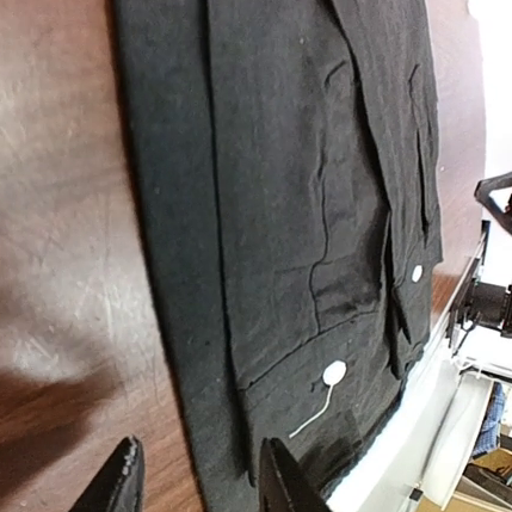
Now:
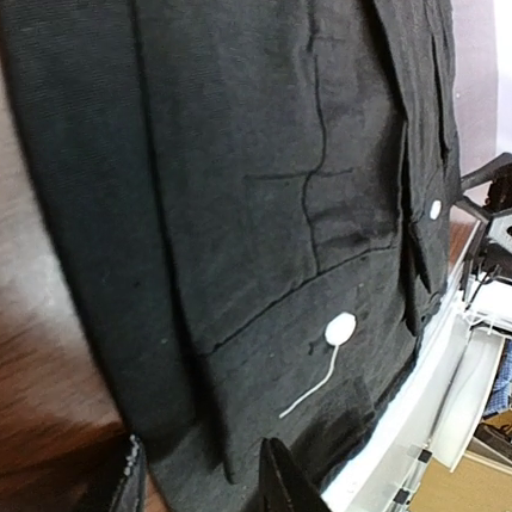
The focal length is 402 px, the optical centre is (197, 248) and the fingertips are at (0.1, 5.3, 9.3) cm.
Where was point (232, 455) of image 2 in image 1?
[255, 464]
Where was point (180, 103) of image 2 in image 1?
[239, 232]
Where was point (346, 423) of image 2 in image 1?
[339, 448]
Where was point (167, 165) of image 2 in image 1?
[230, 269]
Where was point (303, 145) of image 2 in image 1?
[312, 246]
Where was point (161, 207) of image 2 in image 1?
[224, 295]
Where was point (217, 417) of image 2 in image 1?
[247, 434]
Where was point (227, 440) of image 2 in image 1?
[252, 452]
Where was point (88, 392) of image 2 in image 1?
[167, 413]
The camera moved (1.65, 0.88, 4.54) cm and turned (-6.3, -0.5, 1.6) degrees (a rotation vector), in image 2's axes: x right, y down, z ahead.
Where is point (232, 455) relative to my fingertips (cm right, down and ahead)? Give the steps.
In image 1: (255, 464)
Lens distortion: too large to triangulate
Estimated depth ≈ 10.9 cm
Right of the camera ≈ 1.0 cm
Down from the camera ≈ 6.2 cm
Offset = (right, down, depth) - fingertips = (1.0, 6.2, 10.9) - (0.1, 5.3, 9.3) = (0.9, 0.9, 1.6) cm
Is that point where the fingertips would close? maybe
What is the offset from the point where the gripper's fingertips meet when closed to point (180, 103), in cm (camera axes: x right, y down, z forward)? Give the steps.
In image 1: (239, 232)
Lens distortion: too large to triangulate
Estimated depth ≈ 7.3 cm
Right of the camera ≈ -0.3 cm
Down from the camera ≈ -2.8 cm
Offset = (right, down, depth) - fingertips = (-0.3, -2.8, 7.3) - (0.1, 5.3, 9.3) = (-0.4, -8.1, -2.0) cm
Is that point where the fingertips would close? no
